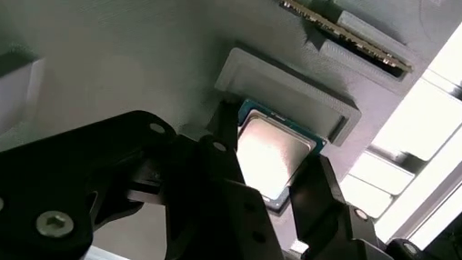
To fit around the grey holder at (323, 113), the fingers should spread 2 centimeters.
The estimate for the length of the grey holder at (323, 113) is 6 centimeters.
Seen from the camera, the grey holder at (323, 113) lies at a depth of 15 centimeters.
